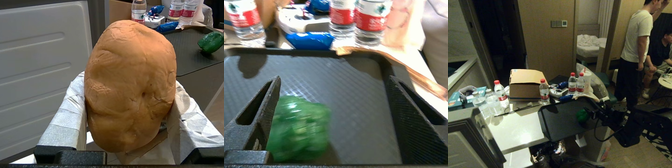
pixel (289,115)-to-pixel (438,32) depth gap (cm) = 22
pixel (437,104)-to-pixel (317,30) depth gap (cm) = 12
pixel (368,129)-to-pixel (252,35) depth gap (cm) = 13
camera range to the black tray @ (349,93) (cm) = 28
the blue packet @ (310,40) distance from viewpoint (cm) = 34
